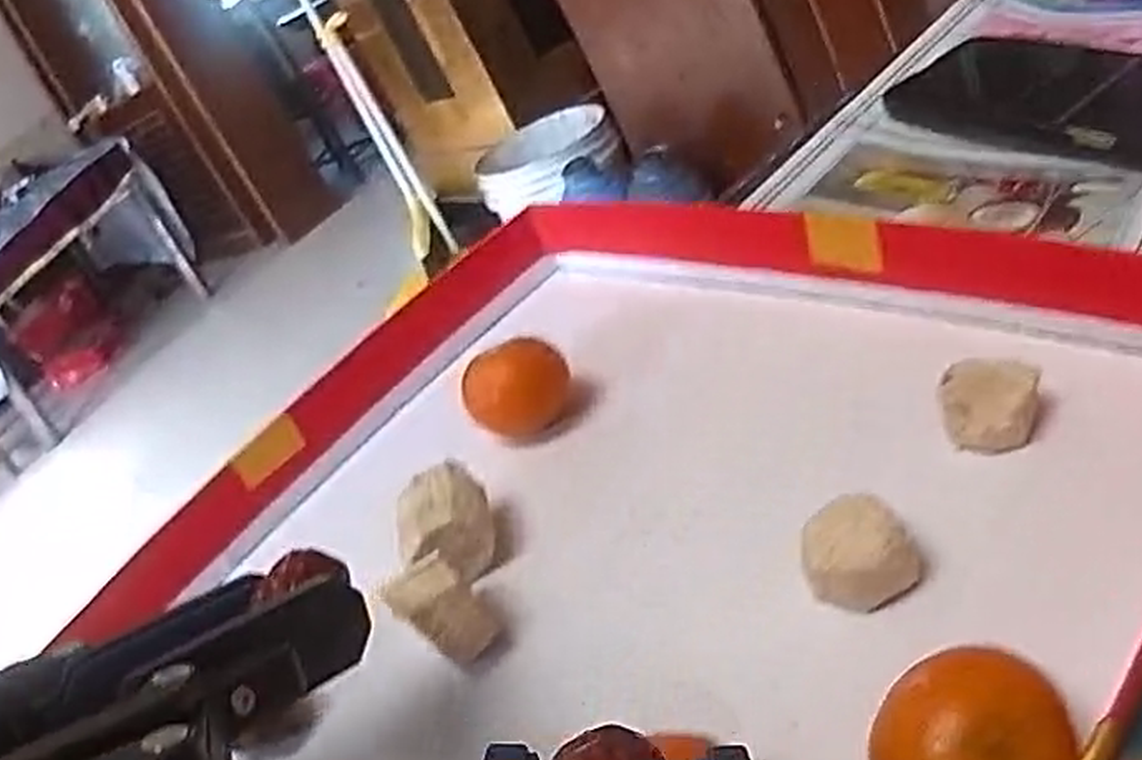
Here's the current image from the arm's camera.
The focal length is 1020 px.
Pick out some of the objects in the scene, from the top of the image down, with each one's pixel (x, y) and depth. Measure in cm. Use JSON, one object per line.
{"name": "orange fruit", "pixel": [518, 389], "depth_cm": 28.2}
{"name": "beige cube", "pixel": [986, 405], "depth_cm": 21.9}
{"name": "beige cube", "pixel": [444, 513], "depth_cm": 24.5}
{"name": "beige cube", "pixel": [857, 555], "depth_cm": 20.0}

